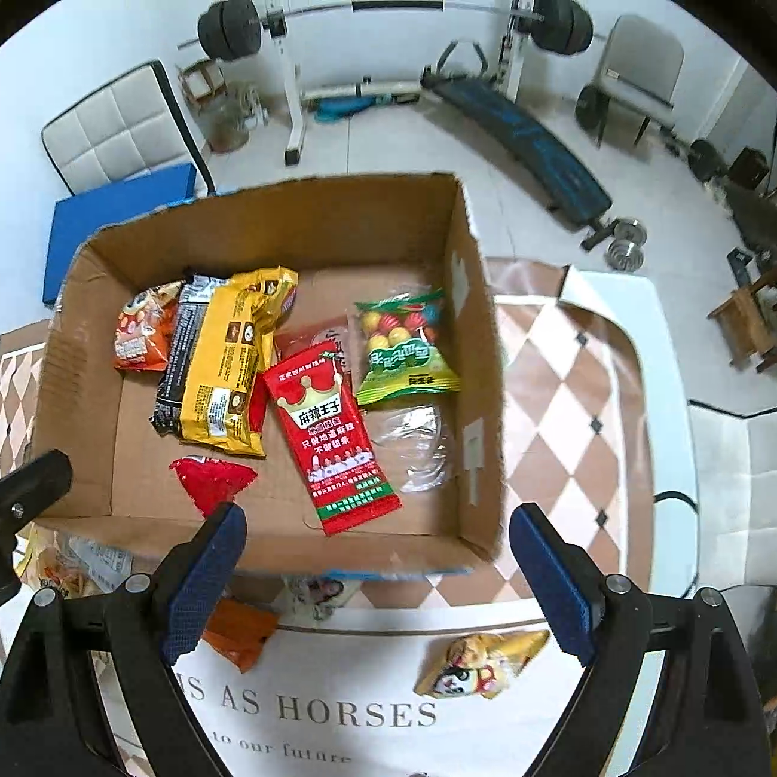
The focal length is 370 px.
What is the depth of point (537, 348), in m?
0.310
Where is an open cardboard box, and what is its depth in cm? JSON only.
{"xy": [474, 371], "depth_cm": 23.8}
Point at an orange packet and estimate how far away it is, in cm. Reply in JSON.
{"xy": [238, 633], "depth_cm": 24.6}
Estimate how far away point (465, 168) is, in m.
1.329
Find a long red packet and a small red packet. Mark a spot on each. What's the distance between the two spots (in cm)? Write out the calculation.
Long red packet: pixel (332, 431), depth ≈ 27.2 cm
Small red packet: pixel (212, 478), depth ≈ 25.9 cm
Difference across the image ≈ 10.0 cm
Depth difference = 27.2 − 25.9 = 1.3 cm
Total distance = √(difference across the image² + depth difference²) = √(10.0² + 1.3²) = 10.1 cm
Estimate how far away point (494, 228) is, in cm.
123.6
